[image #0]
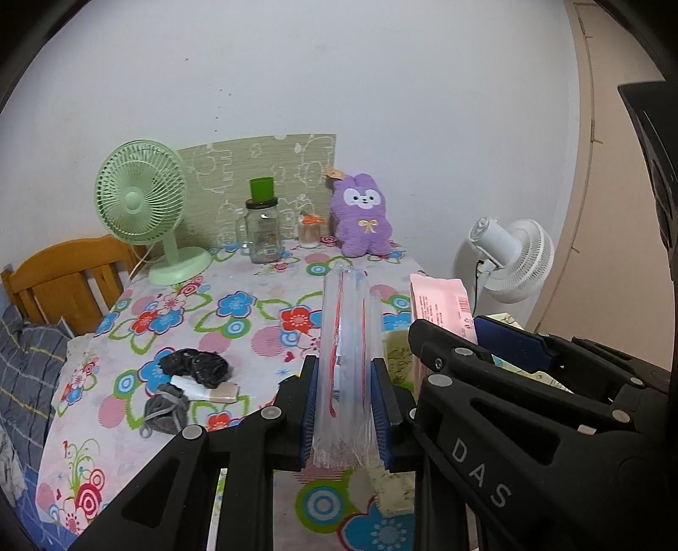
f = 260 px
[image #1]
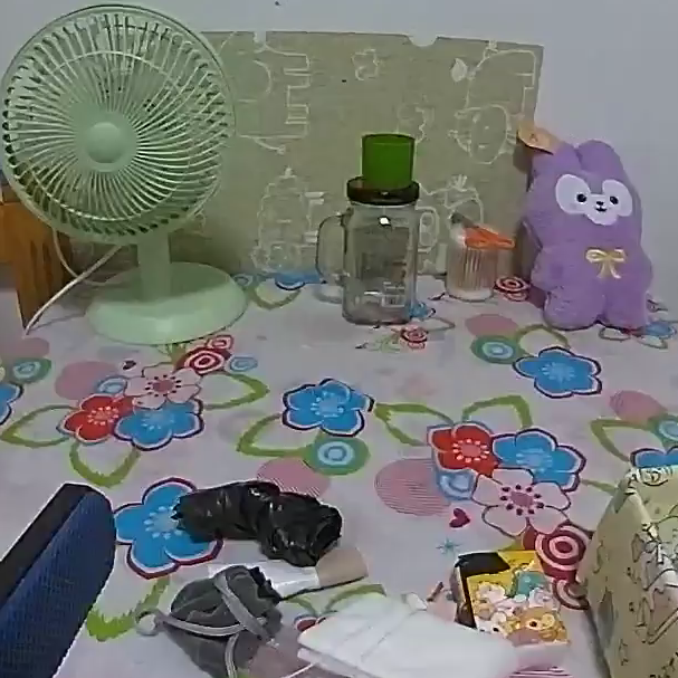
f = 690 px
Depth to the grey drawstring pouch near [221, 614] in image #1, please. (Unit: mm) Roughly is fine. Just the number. 317
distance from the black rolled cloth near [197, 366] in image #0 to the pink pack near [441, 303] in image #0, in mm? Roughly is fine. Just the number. 273
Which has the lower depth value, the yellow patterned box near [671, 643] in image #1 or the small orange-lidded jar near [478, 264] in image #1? yellow patterned box
